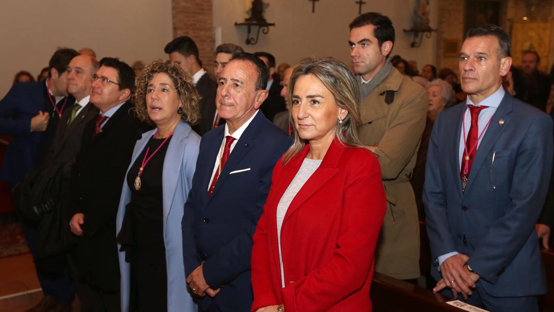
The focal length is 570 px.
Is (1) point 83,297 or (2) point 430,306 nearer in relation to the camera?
(2) point 430,306

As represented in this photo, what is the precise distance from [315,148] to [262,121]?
0.63m

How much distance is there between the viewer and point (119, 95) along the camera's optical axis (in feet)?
11.2

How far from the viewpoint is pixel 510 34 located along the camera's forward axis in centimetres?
1420

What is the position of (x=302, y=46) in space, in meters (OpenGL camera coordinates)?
(0.50, 2.12, -11.03)

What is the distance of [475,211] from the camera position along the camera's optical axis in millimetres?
2346

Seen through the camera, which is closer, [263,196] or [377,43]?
[263,196]

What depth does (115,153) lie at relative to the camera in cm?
322

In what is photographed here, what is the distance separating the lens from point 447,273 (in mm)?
2367

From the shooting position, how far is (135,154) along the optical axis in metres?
3.06

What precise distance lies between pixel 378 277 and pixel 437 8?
37.8 ft

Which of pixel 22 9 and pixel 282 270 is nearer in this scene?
pixel 282 270

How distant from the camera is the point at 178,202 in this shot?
110 inches

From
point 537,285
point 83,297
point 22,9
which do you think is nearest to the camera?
point 537,285

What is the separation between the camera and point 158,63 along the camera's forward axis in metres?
3.02

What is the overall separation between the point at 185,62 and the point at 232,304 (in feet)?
9.57

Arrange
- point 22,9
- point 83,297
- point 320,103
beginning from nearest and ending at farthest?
point 320,103 → point 83,297 → point 22,9

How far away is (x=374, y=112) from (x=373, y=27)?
1.41ft

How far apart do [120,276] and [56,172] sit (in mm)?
832

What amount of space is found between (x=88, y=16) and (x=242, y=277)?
7209 mm

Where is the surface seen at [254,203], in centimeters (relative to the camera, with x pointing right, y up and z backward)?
(-10, -20, -242)

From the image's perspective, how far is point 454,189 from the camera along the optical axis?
7.93 feet

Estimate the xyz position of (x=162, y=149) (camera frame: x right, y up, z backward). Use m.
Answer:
(-0.59, 0.04, -2.92)
